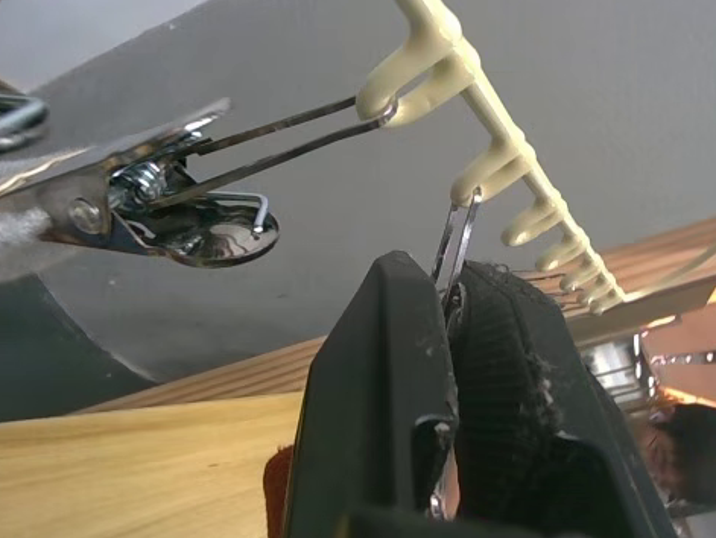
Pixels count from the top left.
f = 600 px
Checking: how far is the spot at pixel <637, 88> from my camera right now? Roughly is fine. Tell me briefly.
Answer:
The camera is 64 cm from the spot at pixel <637, 88>.
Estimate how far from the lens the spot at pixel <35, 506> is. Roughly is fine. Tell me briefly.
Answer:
Depth: 28 cm.
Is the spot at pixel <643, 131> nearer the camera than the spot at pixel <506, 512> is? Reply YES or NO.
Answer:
NO
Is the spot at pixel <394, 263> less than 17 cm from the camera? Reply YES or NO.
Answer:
YES
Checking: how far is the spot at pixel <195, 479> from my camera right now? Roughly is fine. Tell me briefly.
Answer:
It's about 36 cm away.
